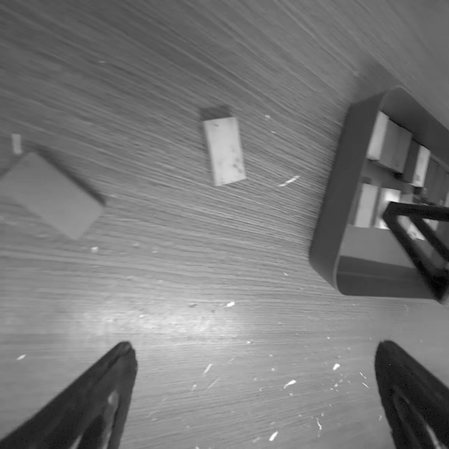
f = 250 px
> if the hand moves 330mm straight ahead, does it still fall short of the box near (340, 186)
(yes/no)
No.
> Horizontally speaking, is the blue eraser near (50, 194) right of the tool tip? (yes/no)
No.
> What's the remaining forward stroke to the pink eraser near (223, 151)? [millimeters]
123
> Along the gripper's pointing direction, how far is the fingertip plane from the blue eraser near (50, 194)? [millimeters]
67
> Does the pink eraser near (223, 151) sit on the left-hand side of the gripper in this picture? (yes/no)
Yes.
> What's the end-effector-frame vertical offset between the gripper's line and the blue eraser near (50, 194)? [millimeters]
35 up
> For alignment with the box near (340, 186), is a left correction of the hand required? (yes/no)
No.
